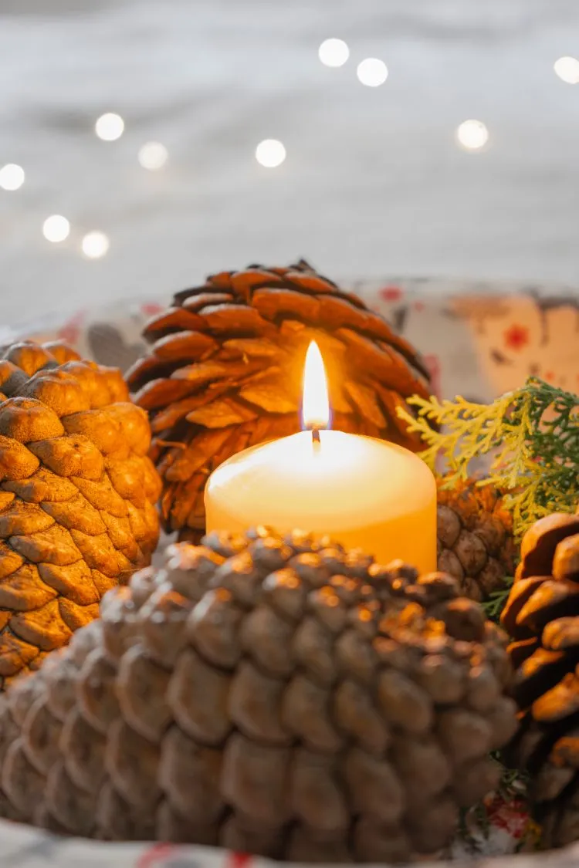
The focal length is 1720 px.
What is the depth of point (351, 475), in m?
0.407
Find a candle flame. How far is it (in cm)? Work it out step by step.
Pixel: (315, 390)
Opposite edges: (313, 340), (316, 428)
Apparent size = √((316 - 313)² + (428 - 340)²) = 88 px
Physical size ≈ 2.2 cm
Depth = focal length × physical size / apparent size = 1720 × 2.2 / 88 = 43.0 cm
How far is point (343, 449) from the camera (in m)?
0.419
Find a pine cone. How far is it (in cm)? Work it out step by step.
Pixel: (262, 374)
Opposite edges: (150, 416), (387, 327)
Apparent size = √((387 - 150)² + (416 - 327)²) = 253 px
Physical size ≈ 6.9 cm
Depth = focal length × physical size / apparent size = 1720 × 6.9 / 253 = 46.9 cm
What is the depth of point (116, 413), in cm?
42.8
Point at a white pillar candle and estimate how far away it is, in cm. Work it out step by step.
Pixel: (330, 488)
Opposite edges: (221, 465), (436, 512)
Apparent size = √((436 - 221)² + (512 - 465)²) = 220 px
Physical size ≈ 5.2 cm
Depth = focal length × physical size / apparent size = 1720 × 5.2 / 220 = 40.7 cm
